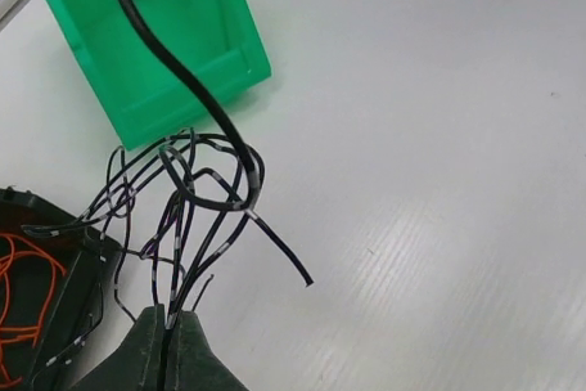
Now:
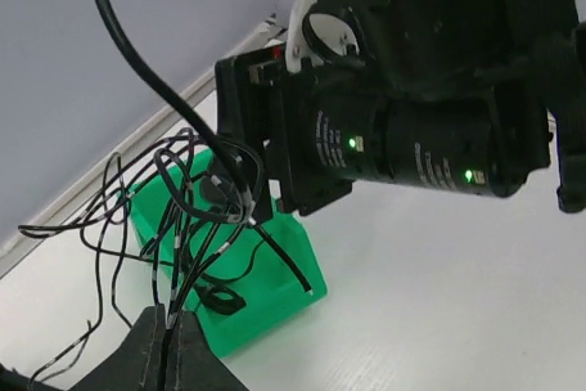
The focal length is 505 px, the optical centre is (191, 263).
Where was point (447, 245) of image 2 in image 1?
out of view
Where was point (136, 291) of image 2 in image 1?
[78, 96]
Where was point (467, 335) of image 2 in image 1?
[479, 83]
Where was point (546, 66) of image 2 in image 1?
moved
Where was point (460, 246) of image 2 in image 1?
out of view
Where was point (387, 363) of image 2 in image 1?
[377, 129]
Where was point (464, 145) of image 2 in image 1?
moved
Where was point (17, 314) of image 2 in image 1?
out of view
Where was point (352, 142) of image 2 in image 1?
out of view
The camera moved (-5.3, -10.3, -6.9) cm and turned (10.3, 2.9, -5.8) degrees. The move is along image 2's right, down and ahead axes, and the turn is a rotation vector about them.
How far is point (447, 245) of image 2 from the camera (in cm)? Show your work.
Match in image 1: out of view, so can't triangulate
Depth ~ 49.7 cm
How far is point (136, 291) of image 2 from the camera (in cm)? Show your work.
Match in image 1: (78, 96)
Lens distortion: small
Corrected for the turn = (78, 96) rotated by (-10.3, -2.9, 5.8) degrees = (69, 179)
Shift in y = 179 - 291 = -112 px
Pixels from centre = 179 - 263 = -84 px
Depth = (focal length * move down - pixels from centre * move ahead) / shift = (505 * (-10.3) - (-84) * (-6.9)) / (-112) = (-5201.5 - 579.6) / (-112) = -5781.1 / (-112) = 51.6 cm
